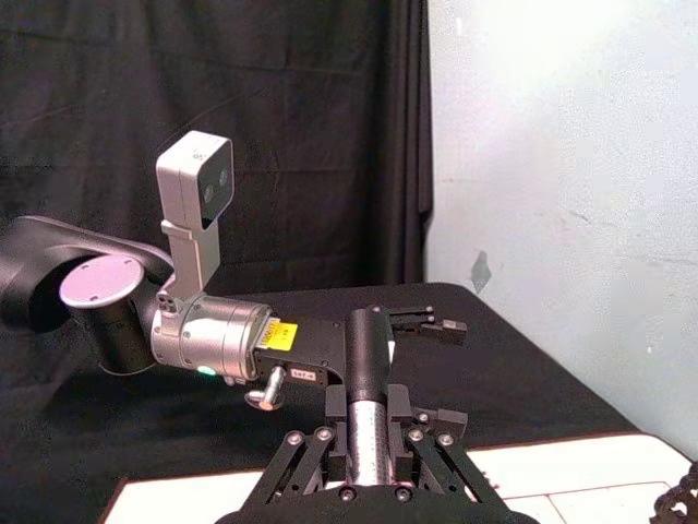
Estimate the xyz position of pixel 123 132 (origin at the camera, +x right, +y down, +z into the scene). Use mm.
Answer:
(-412, -240, 789)

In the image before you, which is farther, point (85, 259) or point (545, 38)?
point (545, 38)

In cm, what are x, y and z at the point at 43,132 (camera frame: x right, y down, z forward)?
(-53.4, -22.8, 74.9)

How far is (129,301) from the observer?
0.31 m

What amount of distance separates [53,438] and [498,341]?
1.758 feet

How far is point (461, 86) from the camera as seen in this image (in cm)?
78.2

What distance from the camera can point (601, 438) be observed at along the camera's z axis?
40.3cm

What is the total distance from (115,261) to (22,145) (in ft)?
1.95

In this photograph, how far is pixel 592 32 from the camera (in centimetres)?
46.6

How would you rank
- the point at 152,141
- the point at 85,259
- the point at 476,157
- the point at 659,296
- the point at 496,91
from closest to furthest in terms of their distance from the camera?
the point at 85,259
the point at 659,296
the point at 496,91
the point at 476,157
the point at 152,141

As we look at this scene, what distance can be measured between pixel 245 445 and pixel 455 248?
1.901 ft

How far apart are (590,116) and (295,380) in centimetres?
43.2

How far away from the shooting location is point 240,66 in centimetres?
82.6

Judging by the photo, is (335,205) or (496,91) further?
(335,205)

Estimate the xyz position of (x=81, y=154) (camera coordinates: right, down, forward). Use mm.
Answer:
(-484, -196, 777)

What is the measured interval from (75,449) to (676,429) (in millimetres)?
560

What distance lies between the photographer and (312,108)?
0.89m

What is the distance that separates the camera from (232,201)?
2.918ft

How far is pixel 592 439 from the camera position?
15.85 inches

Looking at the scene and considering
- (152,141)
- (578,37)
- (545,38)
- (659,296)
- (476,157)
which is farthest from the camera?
(152,141)

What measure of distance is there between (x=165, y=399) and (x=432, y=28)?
33.71 inches

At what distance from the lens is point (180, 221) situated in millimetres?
243

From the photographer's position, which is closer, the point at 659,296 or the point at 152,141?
the point at 659,296
